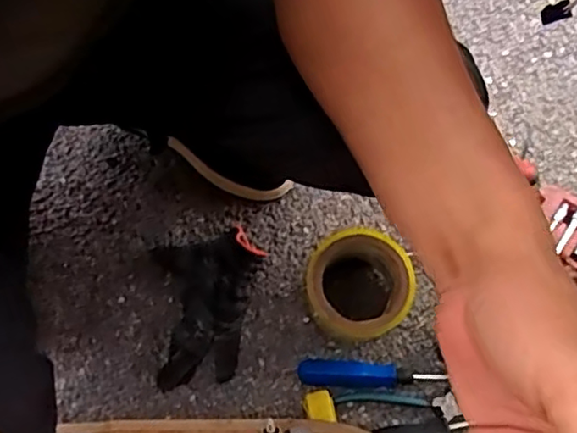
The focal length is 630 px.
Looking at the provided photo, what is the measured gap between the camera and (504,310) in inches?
9.54

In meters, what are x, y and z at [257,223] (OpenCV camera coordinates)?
(-0.037, 0.008, 0.756)

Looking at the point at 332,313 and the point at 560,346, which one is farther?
the point at 332,313

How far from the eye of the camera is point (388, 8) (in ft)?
1.103

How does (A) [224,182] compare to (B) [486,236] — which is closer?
(B) [486,236]

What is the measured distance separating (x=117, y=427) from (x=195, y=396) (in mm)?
85

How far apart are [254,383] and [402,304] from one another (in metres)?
0.188

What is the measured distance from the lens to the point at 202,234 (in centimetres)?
75.4

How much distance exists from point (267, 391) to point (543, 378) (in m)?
0.485

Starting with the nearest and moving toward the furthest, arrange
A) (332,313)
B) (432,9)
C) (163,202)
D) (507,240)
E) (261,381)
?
(507,240), (432,9), (332,313), (261,381), (163,202)

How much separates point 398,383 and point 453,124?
0.419 metres

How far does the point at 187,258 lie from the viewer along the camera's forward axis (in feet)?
2.376

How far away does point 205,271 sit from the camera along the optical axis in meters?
0.713

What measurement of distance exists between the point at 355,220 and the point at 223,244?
16.0 centimetres

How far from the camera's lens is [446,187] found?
11.52 inches

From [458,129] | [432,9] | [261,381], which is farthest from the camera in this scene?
[261,381]

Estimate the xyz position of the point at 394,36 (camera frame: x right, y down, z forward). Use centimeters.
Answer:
(5.6, -9.5, 33.1)

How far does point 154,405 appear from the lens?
0.665 m

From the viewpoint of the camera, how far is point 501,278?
0.828 ft

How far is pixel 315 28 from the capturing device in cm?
35.5

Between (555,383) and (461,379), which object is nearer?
(555,383)

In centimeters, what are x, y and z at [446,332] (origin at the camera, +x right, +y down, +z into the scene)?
(7.0, 5.2, 27.9)
